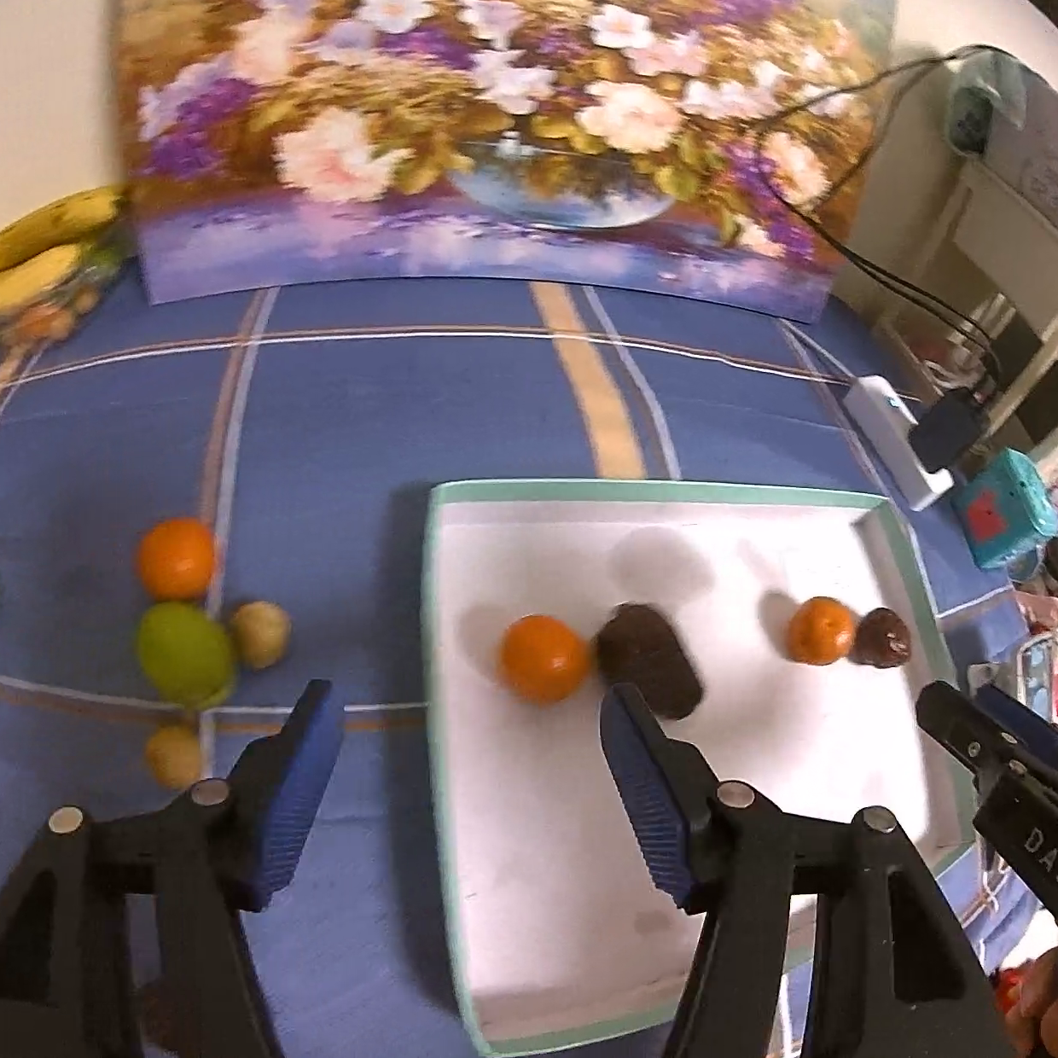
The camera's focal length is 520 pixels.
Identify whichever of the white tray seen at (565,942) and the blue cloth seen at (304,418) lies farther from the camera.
The farther one is the blue cloth.
